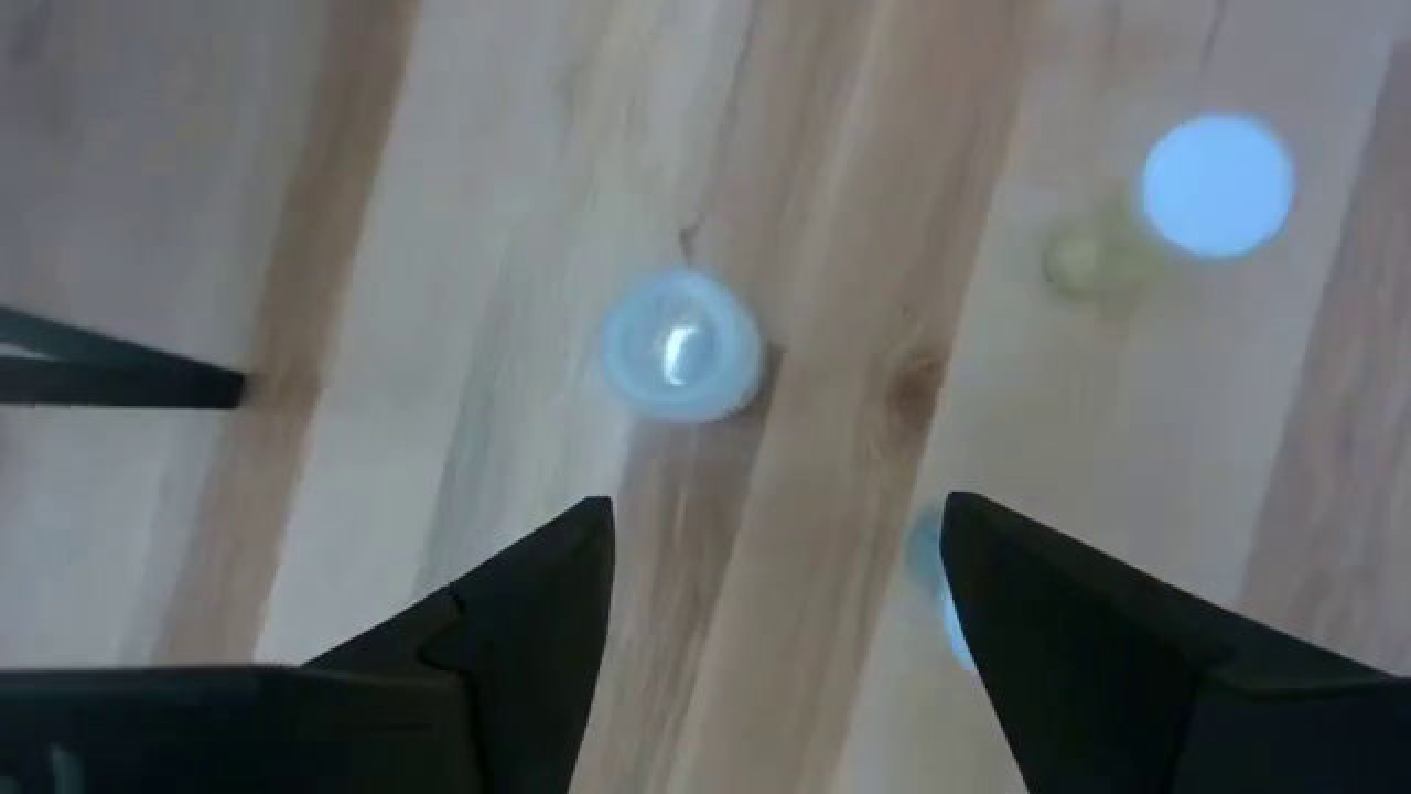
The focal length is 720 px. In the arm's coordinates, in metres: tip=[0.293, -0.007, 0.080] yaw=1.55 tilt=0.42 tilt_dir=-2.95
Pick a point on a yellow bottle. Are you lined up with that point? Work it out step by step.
Yellow bottle: at (1211, 197)
Going straight down, the gripper lands at: (780, 493)
Offset right in the image ≈ 0.079 m
Offset up in the image ≈ 0.058 m
Image right, in the arm's axes = (cos(yaw), sin(yaw)) = (cos(1.55), sin(1.55)) = (0.021, 1.000)
Image up, in the arm's axes = (-sin(yaw), cos(yaw)) = (-1.000, 0.021)
Move = offset right · image right + offset up · image up = 0.079 · (0.021, 1.000) + 0.058 · (-1.000, 0.021) = (-0.056, 0.080) m
New position = tip + move = (0.293, -0.007) + (-0.056, 0.080) = (0.237, 0.073) m
Distance to move = √((-0.056)² + 0.080²) = 0.098 m
Lined up (within 0.02 m)? 0.098 ≥ 0.02, so no
